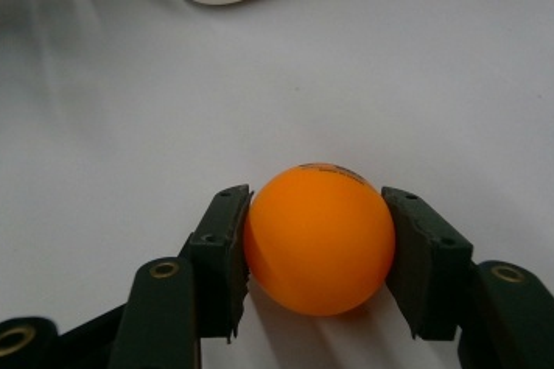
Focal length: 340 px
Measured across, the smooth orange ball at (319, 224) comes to 3.2 centimeters.
